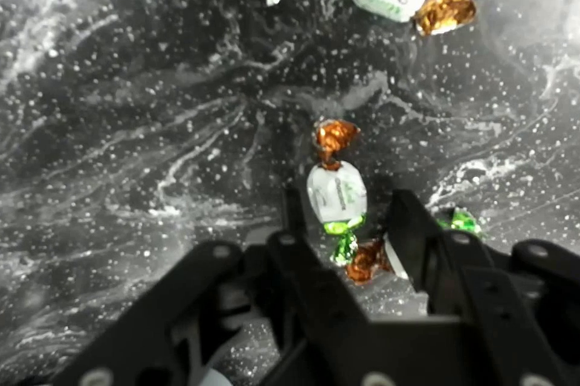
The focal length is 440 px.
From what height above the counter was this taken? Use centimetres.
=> It's 14.8cm up.
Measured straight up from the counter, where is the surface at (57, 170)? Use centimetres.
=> Its height is 0.0cm.
